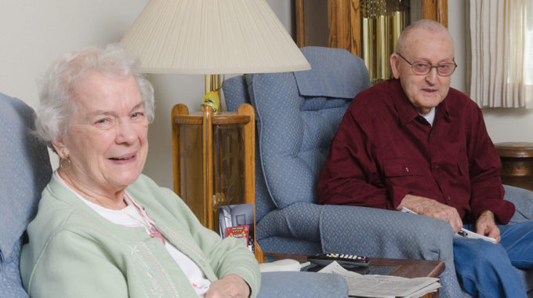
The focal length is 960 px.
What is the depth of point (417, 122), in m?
2.78
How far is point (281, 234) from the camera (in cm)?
268.7
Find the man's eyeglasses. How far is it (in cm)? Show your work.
Position in the image: (429, 66)
Endpoints: (396, 53), (455, 70)
Span in the image = √((455 − 396)² + (70 − 53)²) = 61 px
Physical span ≈ 17.6 cm
Depth = focal length × physical span / span in the image = 960 × 17.6 / 61 = 277.0 cm
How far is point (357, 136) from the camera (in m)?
2.75
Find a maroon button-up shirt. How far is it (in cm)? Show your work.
Position in the image: (414, 156)
Endpoints: (332, 143), (500, 168)
Span in the image = √((500 − 332)² + (168 − 143)²) = 170 px
Physical span ≈ 48.7 cm
Depth = focal length × physical span / span in the image = 960 × 48.7 / 170 = 275.0 cm
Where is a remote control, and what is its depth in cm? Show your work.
Position in the image: (339, 259)
Endpoints: (307, 258), (369, 261)
Span in the image = √((369 − 307)² + (261 − 258)²) = 62 px
Physical span ≈ 14.8 cm
Depth = focal length × physical span / span in the image = 960 × 14.8 / 62 = 229.2 cm
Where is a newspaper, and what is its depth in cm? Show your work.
Position in the image: (461, 231)
Endpoints: (401, 209), (495, 242)
Span in the image = √((495 − 401)² + (242 − 209)²) = 100 px
Physical span ≈ 26.3 cm
Depth = focal length × physical span / span in the image = 960 × 26.3 / 100 = 252.5 cm
